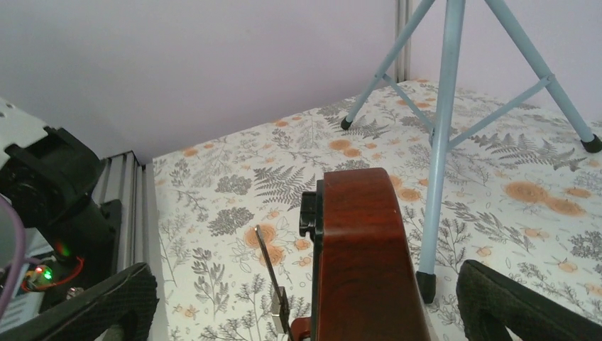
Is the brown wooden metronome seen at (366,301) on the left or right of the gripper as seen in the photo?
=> right
